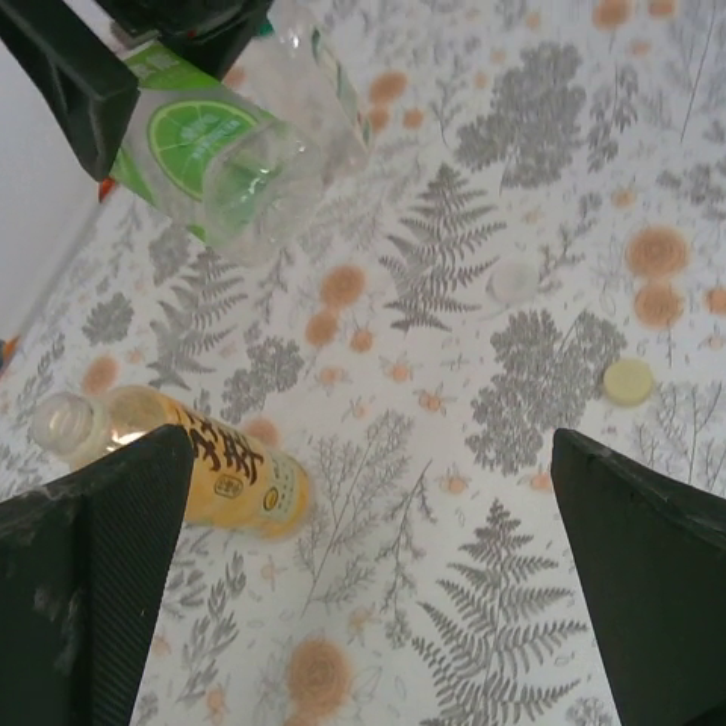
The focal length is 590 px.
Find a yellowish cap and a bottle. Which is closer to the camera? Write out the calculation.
Yellowish cap: at (629, 381), depth ≈ 37.7 cm
Bottle: at (229, 170), depth ≈ 24.8 cm
Depths: 24.8 < 37.7
Answer: bottle
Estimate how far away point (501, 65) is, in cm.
52.6
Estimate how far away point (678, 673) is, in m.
0.089
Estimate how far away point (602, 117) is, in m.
0.467
